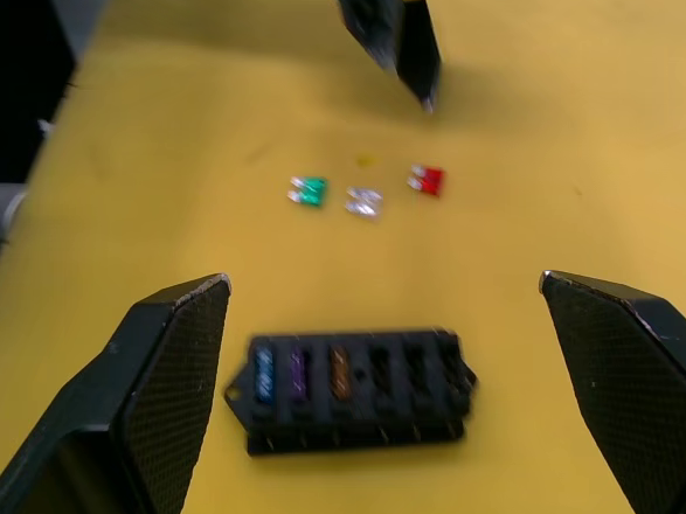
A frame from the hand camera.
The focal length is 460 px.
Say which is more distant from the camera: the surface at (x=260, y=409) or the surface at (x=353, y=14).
the surface at (x=353, y=14)

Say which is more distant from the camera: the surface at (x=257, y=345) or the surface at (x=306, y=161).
the surface at (x=306, y=161)

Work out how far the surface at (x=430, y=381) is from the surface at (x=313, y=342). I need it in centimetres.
They're about 5.0 cm apart.

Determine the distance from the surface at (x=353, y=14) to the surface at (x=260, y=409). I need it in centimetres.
About 18.4 cm apart.

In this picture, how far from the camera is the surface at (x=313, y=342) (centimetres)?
Its depth is about 19.1 cm.

